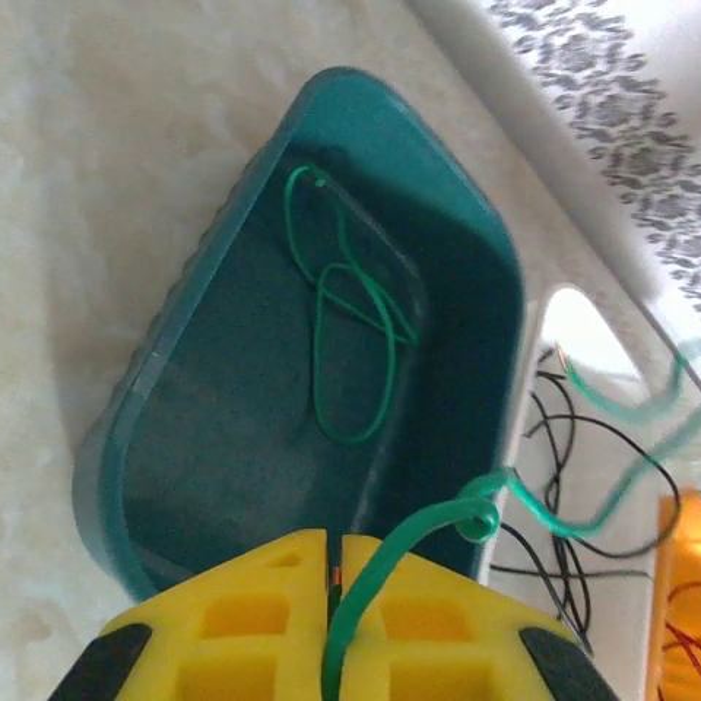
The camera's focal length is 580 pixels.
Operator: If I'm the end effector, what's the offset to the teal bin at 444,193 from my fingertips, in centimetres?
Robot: The fingertips need to go 5.8 centimeters to the right, 1.6 centimeters up and 24.1 centimeters forward.
